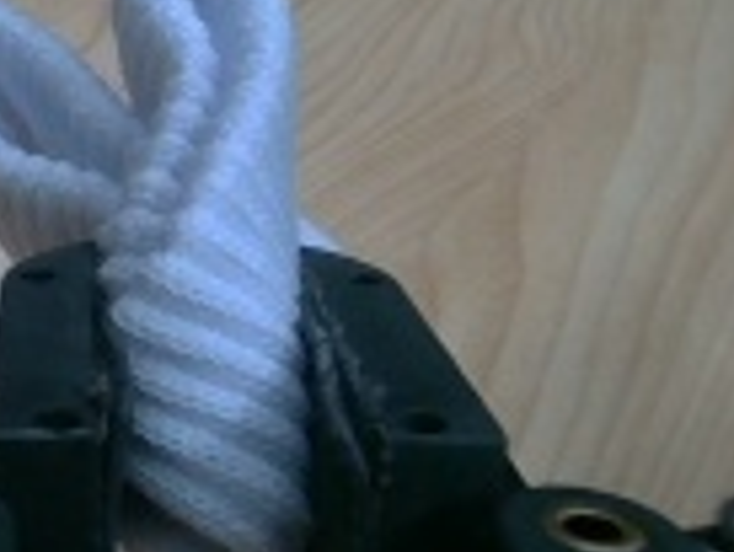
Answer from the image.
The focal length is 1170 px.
straight-line distance point x=179, y=485 to the sock at x=200, y=174: 0.026 m
nearest to cam (point x=179, y=485|point x=66, y=34): Point x=179, y=485
distant one of the sock at x=200, y=174, point x=425, y=179: Point x=425, y=179
direct distance point x=286, y=442–point x=66, y=34: 0.200 m
point x=141, y=200–point x=297, y=345 distance: 0.018 m
point x=297, y=345 range from camera: 0.097 m
